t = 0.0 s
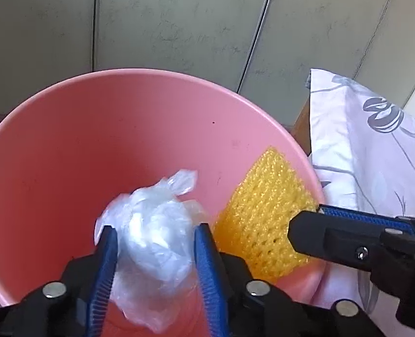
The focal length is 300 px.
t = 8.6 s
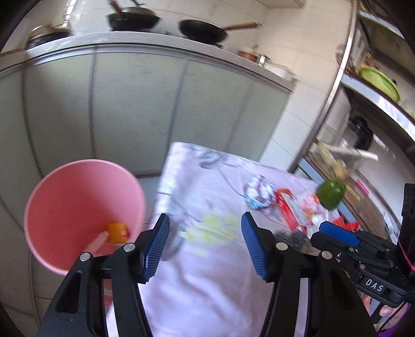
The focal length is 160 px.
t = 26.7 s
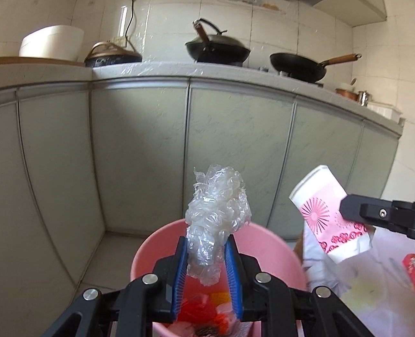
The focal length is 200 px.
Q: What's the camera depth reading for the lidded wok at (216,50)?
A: 77.3 cm
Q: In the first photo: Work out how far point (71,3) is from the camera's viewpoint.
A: 52.7 cm
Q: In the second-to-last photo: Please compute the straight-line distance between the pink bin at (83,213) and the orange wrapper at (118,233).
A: 10.7 cm
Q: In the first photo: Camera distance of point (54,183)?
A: 22.9 cm
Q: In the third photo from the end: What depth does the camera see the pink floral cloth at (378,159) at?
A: 27.0 cm
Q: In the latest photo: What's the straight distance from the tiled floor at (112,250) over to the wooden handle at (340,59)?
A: 134.4 cm
